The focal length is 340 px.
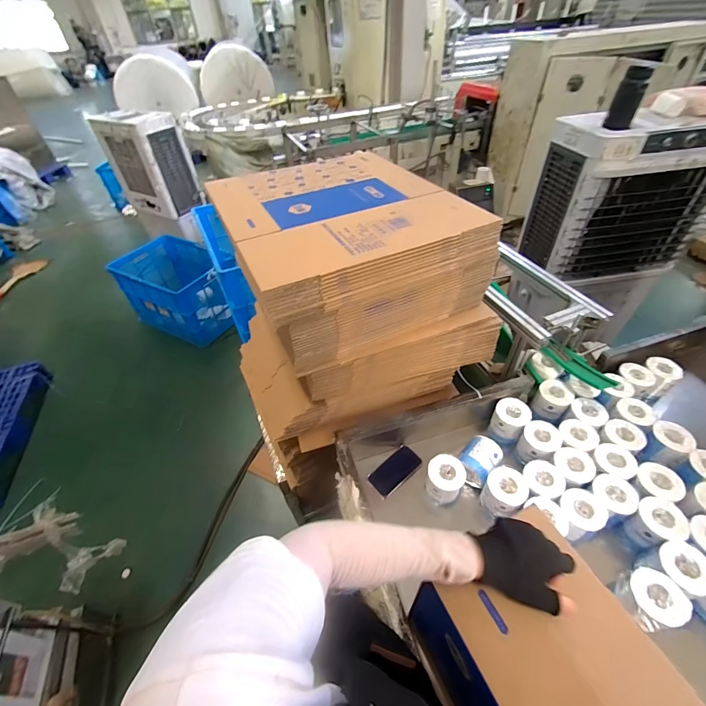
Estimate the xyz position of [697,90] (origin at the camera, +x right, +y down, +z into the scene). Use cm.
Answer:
(138.9, -105.7, 137.2)

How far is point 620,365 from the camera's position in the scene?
1091mm

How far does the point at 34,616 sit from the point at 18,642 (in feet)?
0.244

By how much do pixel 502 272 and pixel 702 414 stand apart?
1.117 meters

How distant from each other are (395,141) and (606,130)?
3.805ft

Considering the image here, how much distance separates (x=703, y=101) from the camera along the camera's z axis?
4.415 ft

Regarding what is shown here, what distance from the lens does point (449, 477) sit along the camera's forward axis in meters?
0.879

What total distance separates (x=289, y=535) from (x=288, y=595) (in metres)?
0.122

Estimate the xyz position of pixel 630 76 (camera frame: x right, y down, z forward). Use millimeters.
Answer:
(975, -973, 1198)

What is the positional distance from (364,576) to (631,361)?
1.193 metres

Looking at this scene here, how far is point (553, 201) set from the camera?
160.4cm

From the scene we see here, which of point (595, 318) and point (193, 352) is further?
point (193, 352)

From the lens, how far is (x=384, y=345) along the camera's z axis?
0.849 m

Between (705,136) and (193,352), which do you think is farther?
(193,352)

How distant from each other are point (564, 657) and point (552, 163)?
1.808 m

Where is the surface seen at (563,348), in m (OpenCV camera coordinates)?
(0.654, -0.014, 1.058)

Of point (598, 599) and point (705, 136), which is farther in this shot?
point (705, 136)

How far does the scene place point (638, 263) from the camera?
1.729 m

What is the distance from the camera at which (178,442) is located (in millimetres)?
2004

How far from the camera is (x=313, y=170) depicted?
0.976 m

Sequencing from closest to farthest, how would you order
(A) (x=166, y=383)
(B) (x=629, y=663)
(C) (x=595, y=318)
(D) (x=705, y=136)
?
(B) (x=629, y=663), (C) (x=595, y=318), (D) (x=705, y=136), (A) (x=166, y=383)

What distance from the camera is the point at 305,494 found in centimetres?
165.7

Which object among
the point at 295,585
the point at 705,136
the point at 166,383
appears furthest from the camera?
the point at 166,383
